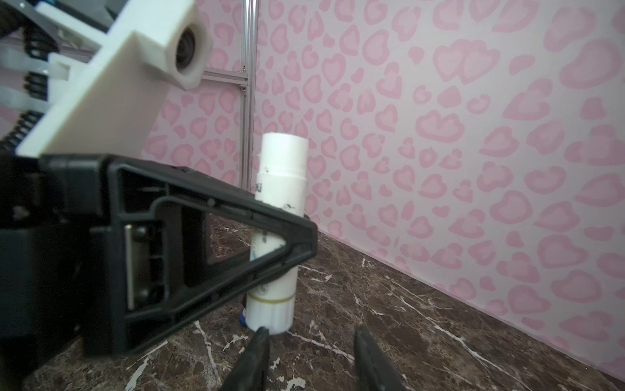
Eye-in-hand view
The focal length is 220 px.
shallower of the stick at (282,159) and the spot at pixel (111,377)	the stick at (282,159)
the spot at pixel (325,218) vs the spot at pixel (433,302) farther	the spot at pixel (325,218)
deeper object, the spot at pixel (501,246) vs the spot at pixel (280,355)	the spot at pixel (501,246)
distance from the spot at pixel (501,246) to the stick at (282,159)	63.1 cm
which farther the spot at pixel (111,204) vs the spot at pixel (563,57)	the spot at pixel (563,57)
